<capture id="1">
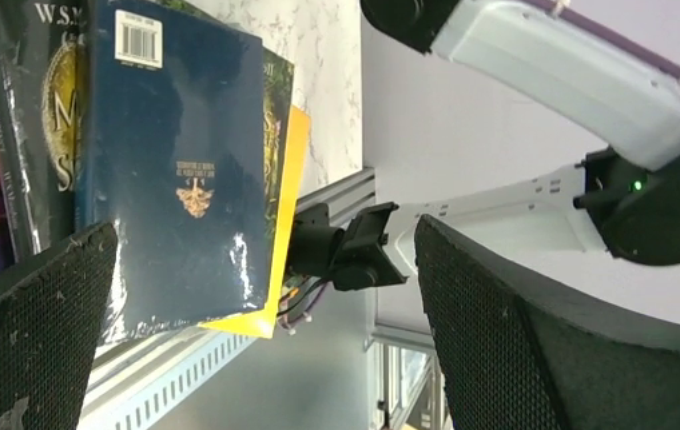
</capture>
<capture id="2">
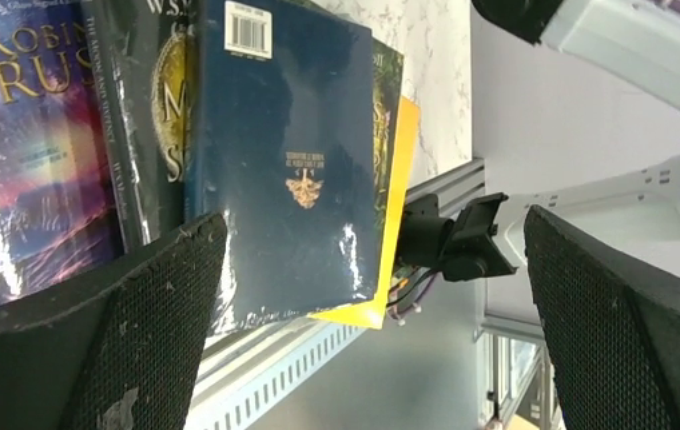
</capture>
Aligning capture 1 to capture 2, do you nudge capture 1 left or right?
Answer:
right
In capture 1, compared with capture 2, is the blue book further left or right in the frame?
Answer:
left
